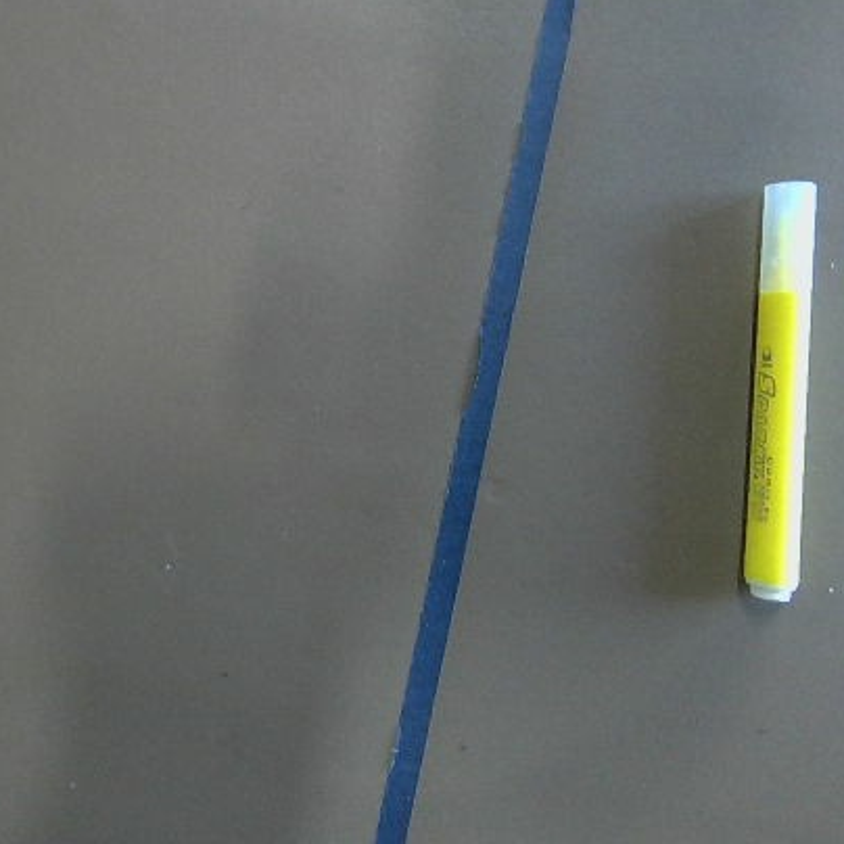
Query: The yellow pen — real length?
Result: about 134 mm
Query: What's the range from the camera to the yellow pen?
Result: about 312 mm
